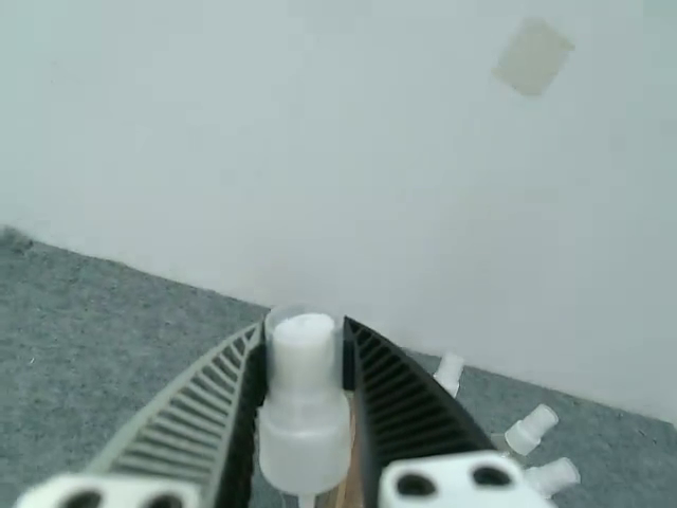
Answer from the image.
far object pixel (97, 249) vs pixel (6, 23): Pixel (97, 249).
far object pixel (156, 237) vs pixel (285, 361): Pixel (156, 237).
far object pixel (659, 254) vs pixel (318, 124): Pixel (659, 254).
